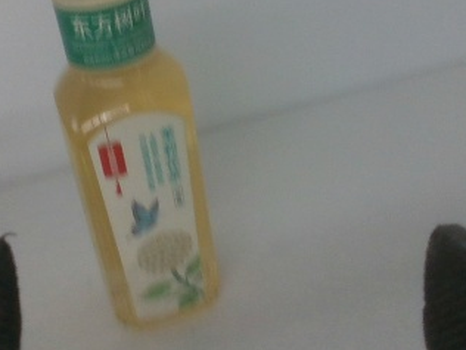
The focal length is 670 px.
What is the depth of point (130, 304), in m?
0.349
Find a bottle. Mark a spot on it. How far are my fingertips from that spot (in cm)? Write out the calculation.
Where the fingertips would meet: pixel (220, 285), depth ≈ 11.9 cm
Bottle: pixel (131, 126), depth ≈ 29.6 cm
Forward = object depth - fingertip depth = 29.6 - 11.9 = 17.7 cm
Right of the fingertips ≈ -3.4 cm
Down from the fingertips ≈ -2.4 cm
Distance = sqrt(forward^2 + right^2 + down^2) = sqrt(17.7^2 + (-3.4)^2 + (-2.4)^2) = 18.2 cm
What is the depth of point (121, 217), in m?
0.320
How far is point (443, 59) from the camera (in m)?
0.541
